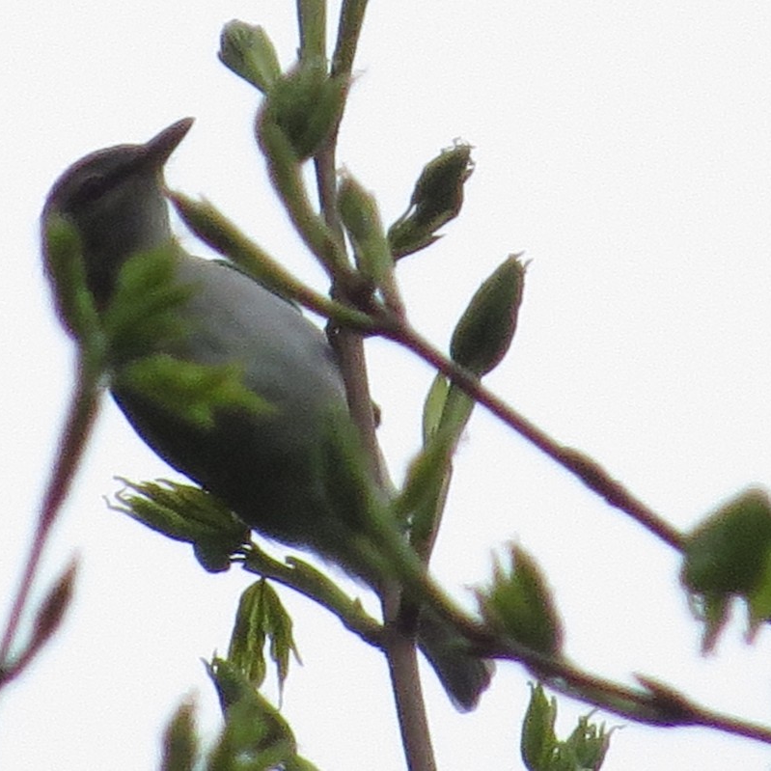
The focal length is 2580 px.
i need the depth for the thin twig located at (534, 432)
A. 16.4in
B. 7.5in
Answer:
A.
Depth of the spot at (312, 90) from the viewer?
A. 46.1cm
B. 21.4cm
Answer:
A.
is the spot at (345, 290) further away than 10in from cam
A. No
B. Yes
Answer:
B.
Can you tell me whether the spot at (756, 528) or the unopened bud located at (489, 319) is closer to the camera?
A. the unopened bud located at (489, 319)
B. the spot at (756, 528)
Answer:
B.
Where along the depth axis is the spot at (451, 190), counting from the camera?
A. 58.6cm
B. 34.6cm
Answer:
A.
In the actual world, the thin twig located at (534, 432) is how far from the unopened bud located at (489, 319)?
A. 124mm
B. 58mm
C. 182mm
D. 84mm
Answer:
A.
